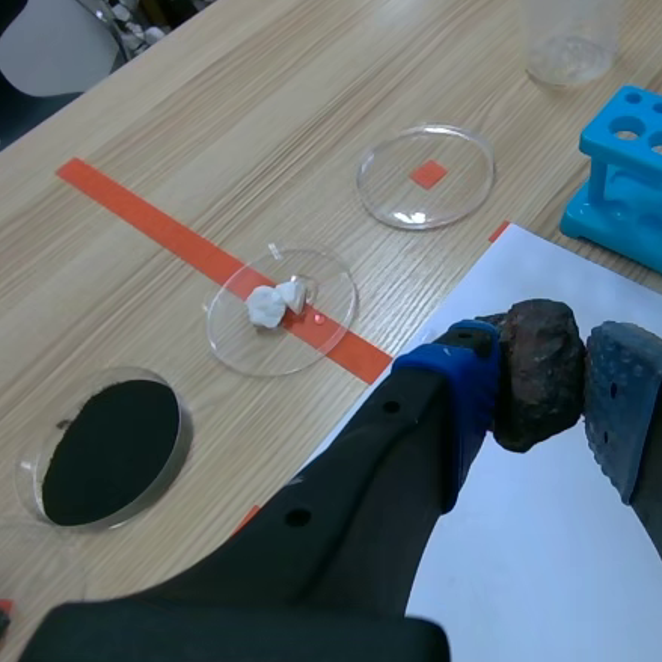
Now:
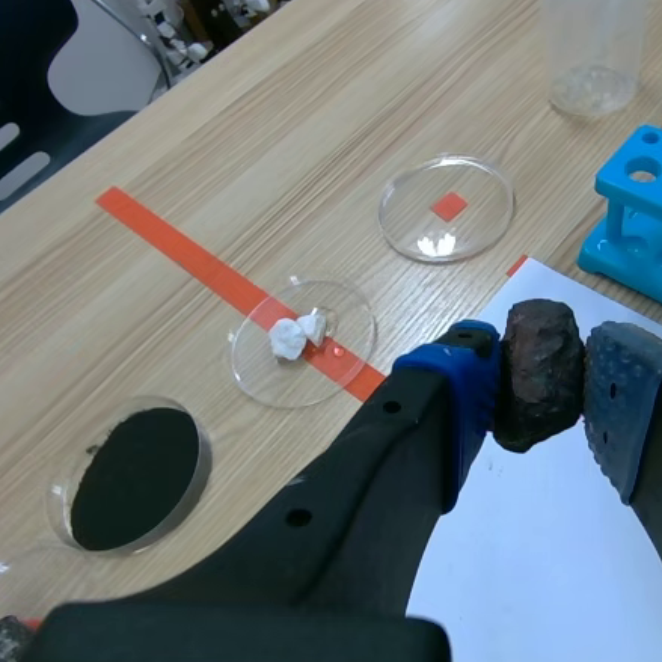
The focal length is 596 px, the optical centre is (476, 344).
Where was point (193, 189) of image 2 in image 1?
[162, 159]
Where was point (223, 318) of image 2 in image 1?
[198, 288]
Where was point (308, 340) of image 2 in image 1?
[287, 307]
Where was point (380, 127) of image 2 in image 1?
[356, 97]
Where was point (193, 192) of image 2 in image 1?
[162, 162]
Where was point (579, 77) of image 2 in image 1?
[558, 45]
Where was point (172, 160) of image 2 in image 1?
[138, 130]
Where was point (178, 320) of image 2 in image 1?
[150, 291]
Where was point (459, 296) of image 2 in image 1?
[441, 262]
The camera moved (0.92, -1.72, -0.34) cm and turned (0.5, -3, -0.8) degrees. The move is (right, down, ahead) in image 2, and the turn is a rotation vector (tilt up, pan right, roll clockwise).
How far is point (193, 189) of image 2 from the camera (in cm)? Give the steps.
Same point in image 1: (162, 159)
Lens distortion: small
Corrected for the turn = (162, 159) rotated by (-0.5, 3, 0.8) degrees = (204, 165)
Disparity in y = 165 - 189 = -24 px
Pixels from centre = 165 - 344 = -179 px
Depth = (focal length * move down - pixels from centre * move ahead) / disparity = (596 * (-1.72) - (-179) * (-0.34)) / (-24) = (-1025.12 - 60.86) / (-24) = -1085.98 / (-24) = 45.2 cm
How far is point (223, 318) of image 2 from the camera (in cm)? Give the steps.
Same point in image 1: (198, 288)
Lens distortion: small
Corrected for the turn = (198, 288) rotated by (-0.5, 3, 0.8) degrees = (236, 291)
Disparity in y = 291 - 318 = -27 px
Pixels from centre = 291 - 344 = -53 px
Depth = (focal length * move down - pixels from centre * move ahead) / disparity = (596 * (-1.72) - (-53) * (-0.34)) / (-27) = (-1025.12 - 18.02) / (-27) = -1043.14 / (-27) = 38.6 cm
